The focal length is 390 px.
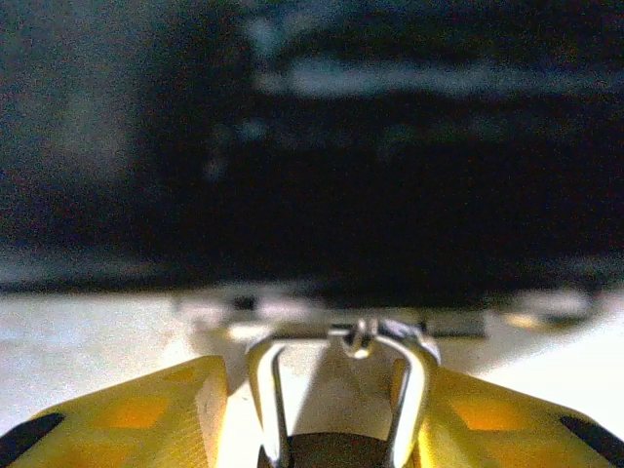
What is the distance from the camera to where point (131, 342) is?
9.7 centimetres

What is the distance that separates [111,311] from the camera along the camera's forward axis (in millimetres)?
98

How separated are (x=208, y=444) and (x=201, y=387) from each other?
1.4 cm

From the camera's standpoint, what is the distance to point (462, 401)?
2.80 inches

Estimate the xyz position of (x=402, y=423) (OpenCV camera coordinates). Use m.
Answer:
(0.019, 0.036, 0.074)

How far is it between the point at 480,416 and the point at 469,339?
26mm

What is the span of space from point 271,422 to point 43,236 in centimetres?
7.0

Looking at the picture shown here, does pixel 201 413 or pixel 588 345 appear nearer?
pixel 201 413

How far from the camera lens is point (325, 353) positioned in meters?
0.10

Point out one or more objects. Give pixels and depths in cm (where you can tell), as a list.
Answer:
- small ring [355, 339]
- padlock [414, 390]: 7.4 cm

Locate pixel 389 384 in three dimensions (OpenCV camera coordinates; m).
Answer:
(0.021, 0.037, 0.095)

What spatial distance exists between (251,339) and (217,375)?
1.3 cm

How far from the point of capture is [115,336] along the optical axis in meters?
0.10

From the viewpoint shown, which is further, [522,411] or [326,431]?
[326,431]

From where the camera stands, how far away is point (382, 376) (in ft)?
0.31

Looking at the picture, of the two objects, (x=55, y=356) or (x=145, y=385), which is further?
(x=55, y=356)

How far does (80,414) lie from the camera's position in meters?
0.07

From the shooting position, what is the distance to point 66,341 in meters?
0.10
